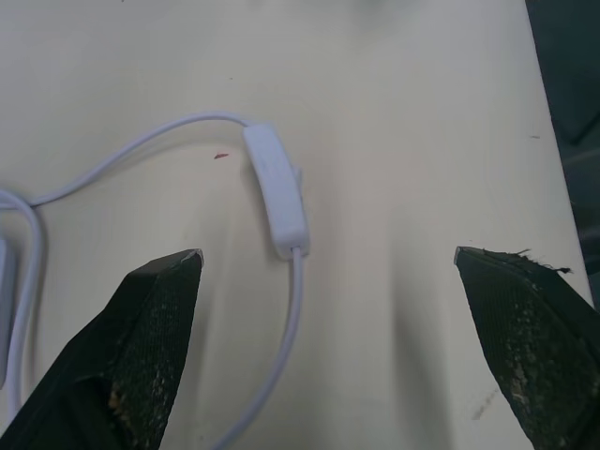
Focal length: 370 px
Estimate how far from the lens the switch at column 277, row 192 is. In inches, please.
5.5 inches, roughly.

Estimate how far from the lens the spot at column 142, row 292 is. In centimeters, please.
It's roughly 7.1 centimeters from the lens.

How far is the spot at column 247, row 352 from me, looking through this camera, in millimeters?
135 millimeters, roughly.

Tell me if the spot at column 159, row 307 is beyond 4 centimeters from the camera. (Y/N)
Y

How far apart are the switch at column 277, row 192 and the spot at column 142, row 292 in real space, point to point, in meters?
That's roughly 0.076 meters.

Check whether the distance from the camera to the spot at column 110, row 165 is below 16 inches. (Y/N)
Y

